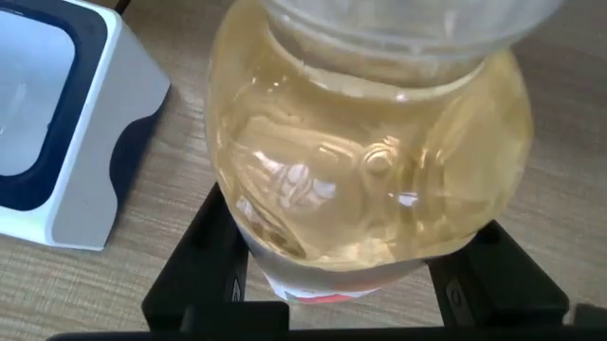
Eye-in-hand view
Point (537, 210) is at a depth of 21cm.
The scene depth at point (70, 74) is 13cm.
The camera is separated from point (560, 177) by 22cm.
The distance separating point (148, 122) and point (137, 49) is roughly 4cm.
From where the picture was taken, point (148, 122) is about 19cm away.
As for point (137, 49) and point (50, 122), the farther away is point (137, 49).
Point (100, 141) is at a depth of 15cm.
From point (560, 177) to point (100, 141) it is 29cm.
